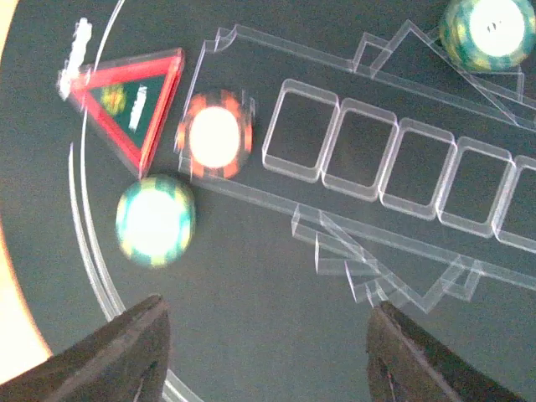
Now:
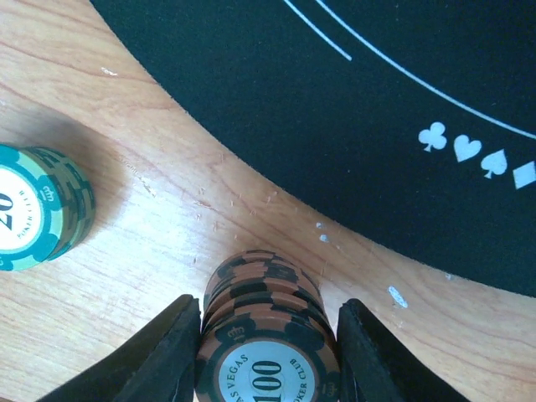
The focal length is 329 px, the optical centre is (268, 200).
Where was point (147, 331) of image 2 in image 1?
on the gripper
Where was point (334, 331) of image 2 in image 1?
on the gripper
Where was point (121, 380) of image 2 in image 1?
on the gripper
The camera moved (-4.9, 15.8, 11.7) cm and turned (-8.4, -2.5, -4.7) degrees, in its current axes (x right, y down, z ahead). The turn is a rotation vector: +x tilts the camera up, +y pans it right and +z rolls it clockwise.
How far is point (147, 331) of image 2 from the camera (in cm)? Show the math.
Same point in image 1: it moves with the camera, so can't triangulate
Depth ≈ 6.4 cm
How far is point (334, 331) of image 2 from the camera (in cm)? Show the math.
Same point in image 1: it moves with the camera, so can't triangulate
Depth ≈ 6.9 cm
